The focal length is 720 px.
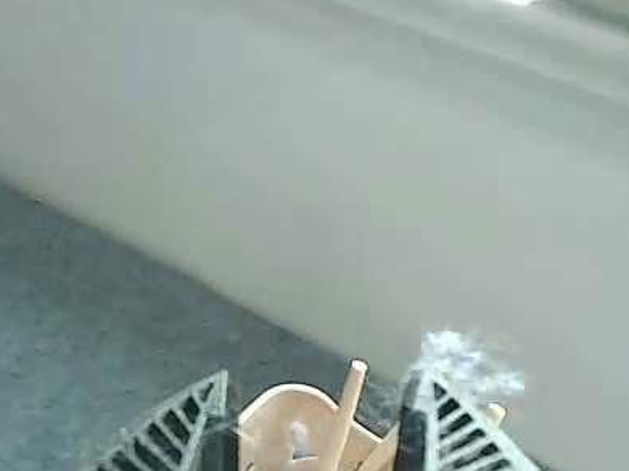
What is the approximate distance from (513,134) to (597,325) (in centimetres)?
12.0

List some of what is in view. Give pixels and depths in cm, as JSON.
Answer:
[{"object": "pale wall", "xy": [398, 142], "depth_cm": 43.3}]

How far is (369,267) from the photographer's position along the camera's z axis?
482mm

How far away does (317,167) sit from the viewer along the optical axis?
18.50 inches

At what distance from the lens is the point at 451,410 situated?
0.12 metres

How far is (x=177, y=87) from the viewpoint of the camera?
50.0cm

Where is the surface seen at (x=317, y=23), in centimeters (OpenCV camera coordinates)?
(0.2, -12.4, 42.7)

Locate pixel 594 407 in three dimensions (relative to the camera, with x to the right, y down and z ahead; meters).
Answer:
(0.167, 0.103, 0.440)

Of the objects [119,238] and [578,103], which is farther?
[119,238]

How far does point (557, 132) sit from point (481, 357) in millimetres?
156

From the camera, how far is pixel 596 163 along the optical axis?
38.1 centimetres

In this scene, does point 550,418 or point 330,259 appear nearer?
point 550,418

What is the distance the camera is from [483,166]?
1.356 ft

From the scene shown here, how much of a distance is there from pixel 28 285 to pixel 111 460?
0.46m

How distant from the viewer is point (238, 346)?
51.1cm

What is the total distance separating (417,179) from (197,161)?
168 mm

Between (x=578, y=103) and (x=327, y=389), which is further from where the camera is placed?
(x=327, y=389)

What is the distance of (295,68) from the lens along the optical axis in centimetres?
44.7
